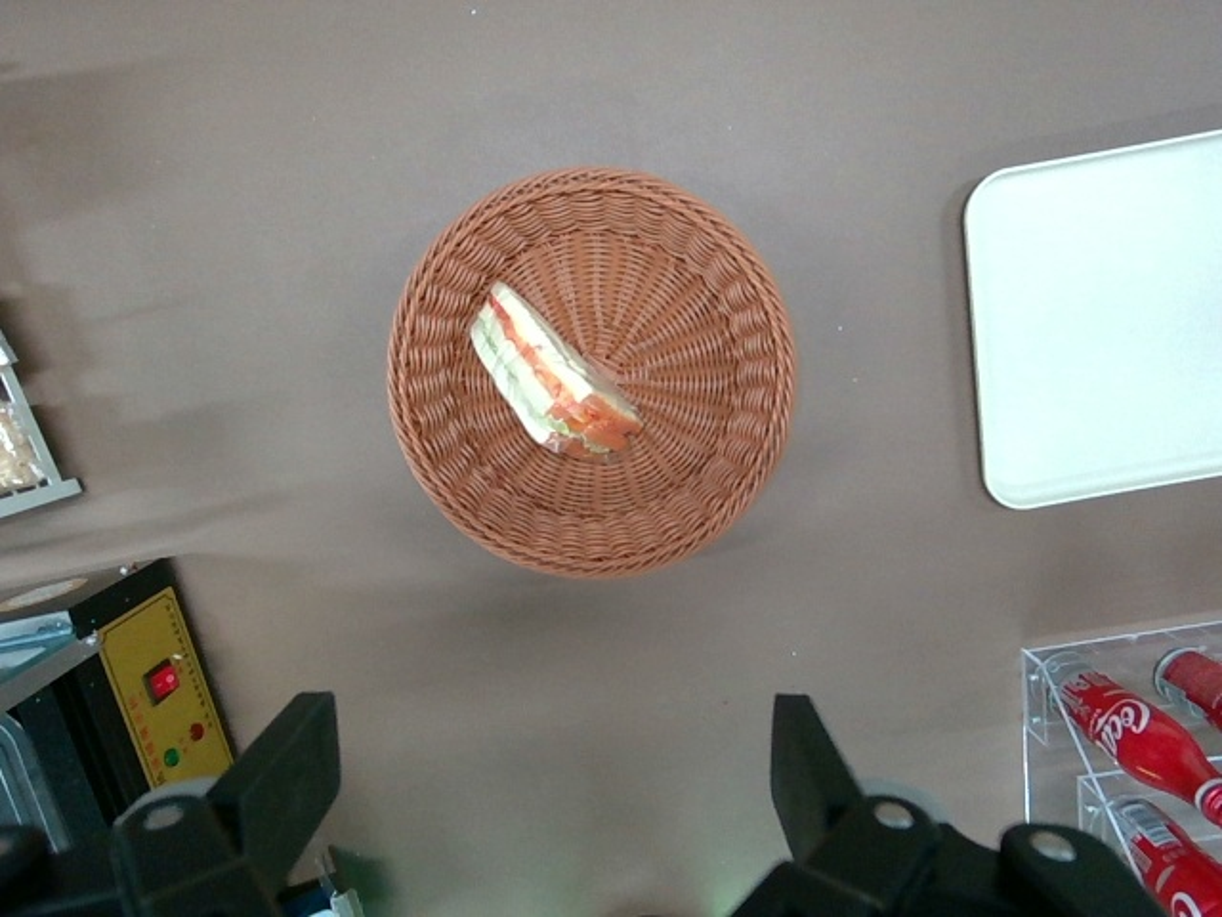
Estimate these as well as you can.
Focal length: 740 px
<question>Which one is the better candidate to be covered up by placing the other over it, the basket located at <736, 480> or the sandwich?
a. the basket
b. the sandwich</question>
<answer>b</answer>
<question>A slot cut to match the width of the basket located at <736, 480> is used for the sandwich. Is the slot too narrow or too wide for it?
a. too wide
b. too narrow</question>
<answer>a</answer>
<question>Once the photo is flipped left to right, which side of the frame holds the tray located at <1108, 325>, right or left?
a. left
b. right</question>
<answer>a</answer>
